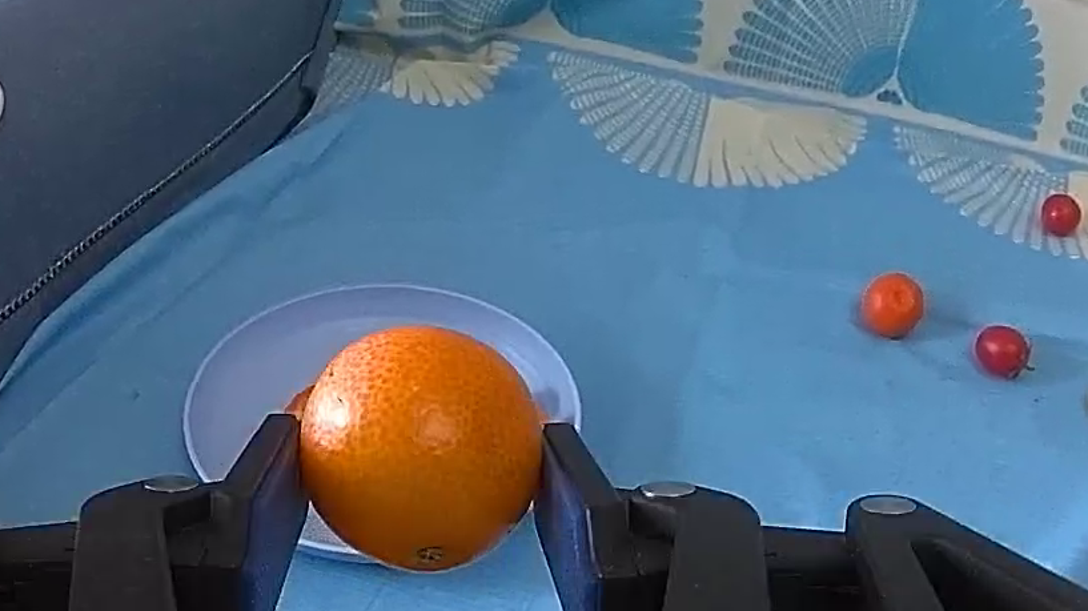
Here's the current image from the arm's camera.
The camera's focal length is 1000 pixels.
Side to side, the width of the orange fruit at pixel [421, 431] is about 31 millimetres.
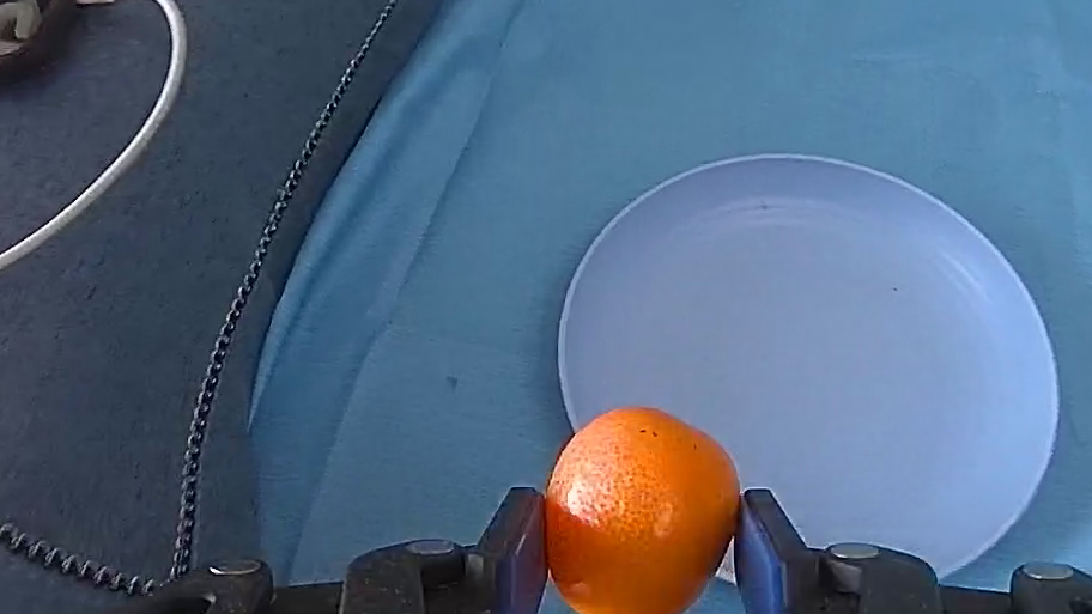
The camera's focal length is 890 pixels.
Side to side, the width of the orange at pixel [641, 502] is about 34 millimetres.
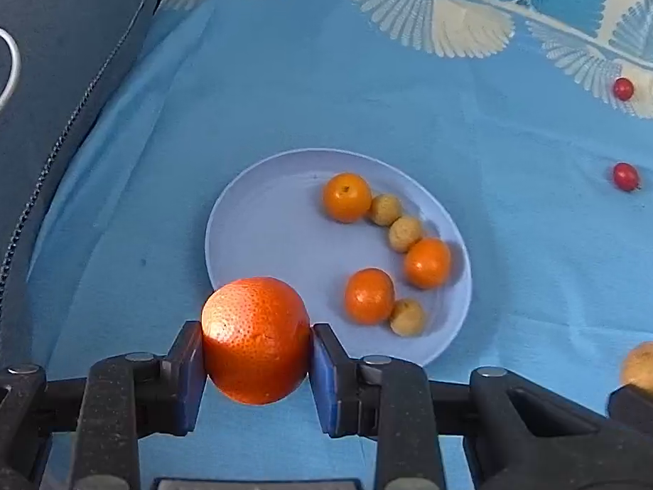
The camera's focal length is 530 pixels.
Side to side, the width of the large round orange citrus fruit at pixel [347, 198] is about 38 millimetres.
